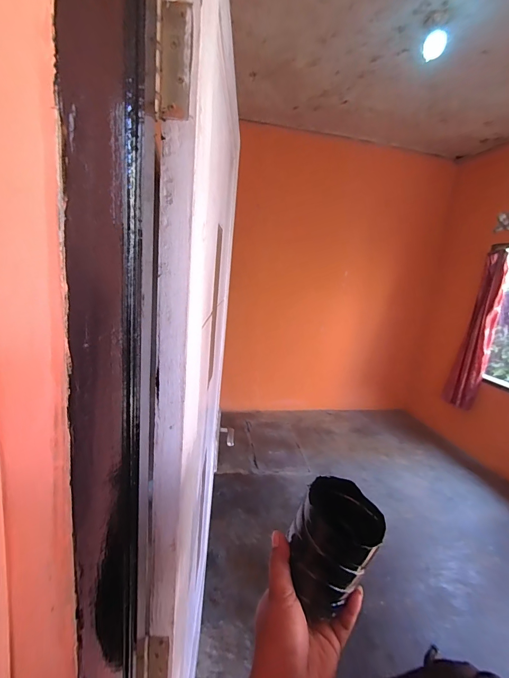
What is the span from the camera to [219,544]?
1637 mm

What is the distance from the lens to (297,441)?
104.88 inches

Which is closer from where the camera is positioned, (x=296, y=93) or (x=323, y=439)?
(x=296, y=93)

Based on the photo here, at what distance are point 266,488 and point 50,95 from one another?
2362 mm

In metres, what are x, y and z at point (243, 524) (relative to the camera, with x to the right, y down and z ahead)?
(-0.064, 1.101, 1.888)

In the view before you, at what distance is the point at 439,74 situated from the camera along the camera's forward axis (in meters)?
1.98

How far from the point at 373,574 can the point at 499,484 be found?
132.1cm

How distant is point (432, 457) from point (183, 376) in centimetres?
271.4

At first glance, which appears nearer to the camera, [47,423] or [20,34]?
[20,34]

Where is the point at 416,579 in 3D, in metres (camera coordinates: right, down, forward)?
(0.769, 1.146, 1.513)

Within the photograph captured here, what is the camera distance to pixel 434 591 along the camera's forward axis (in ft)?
4.94

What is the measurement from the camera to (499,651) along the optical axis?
4.130 feet

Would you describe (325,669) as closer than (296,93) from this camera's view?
Yes

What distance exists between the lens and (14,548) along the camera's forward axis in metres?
0.25

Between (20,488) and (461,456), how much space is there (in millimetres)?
2817

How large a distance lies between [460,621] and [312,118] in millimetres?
3141

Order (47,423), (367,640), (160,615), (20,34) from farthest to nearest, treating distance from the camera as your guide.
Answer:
1. (367,640)
2. (160,615)
3. (47,423)
4. (20,34)

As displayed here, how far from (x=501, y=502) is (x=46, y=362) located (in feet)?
8.93

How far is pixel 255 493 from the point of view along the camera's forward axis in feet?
7.03

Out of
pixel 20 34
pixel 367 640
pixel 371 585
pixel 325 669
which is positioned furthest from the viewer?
pixel 371 585

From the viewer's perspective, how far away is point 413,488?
7.202ft

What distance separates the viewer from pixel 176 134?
0.31m

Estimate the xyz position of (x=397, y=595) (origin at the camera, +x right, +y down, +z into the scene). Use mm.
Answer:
(633, 1134, 1407)
